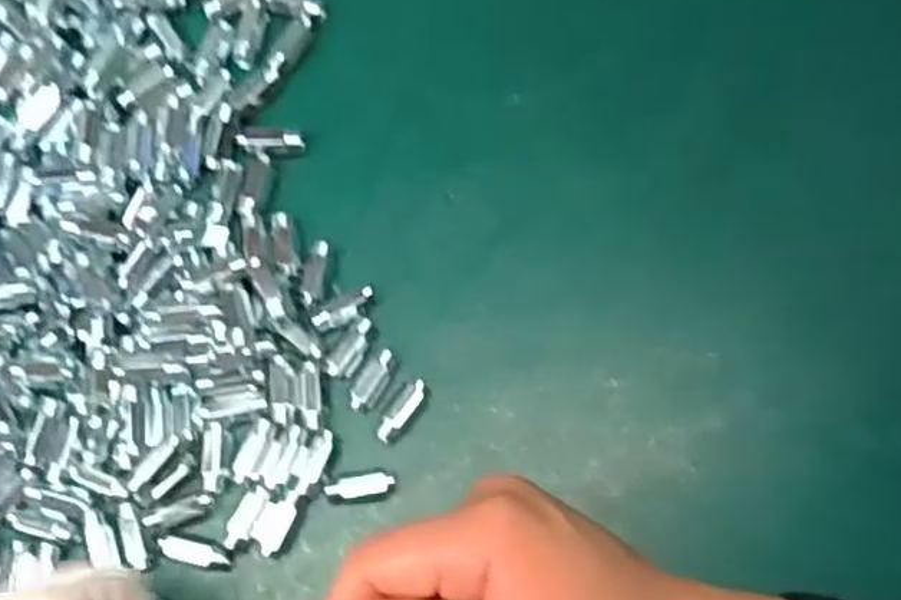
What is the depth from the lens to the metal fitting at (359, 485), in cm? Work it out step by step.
Edge pixels: (322, 491), (396, 482)
Real size across the line of sight ≈ 2.9 cm
Size in the image = √((396 − 322)² + (491 − 482)²) = 75 px
Focal length ≈ 930 px
Distance = focal length × real size / size in the image = 930 × 2.9 / 75 = 36.0 cm
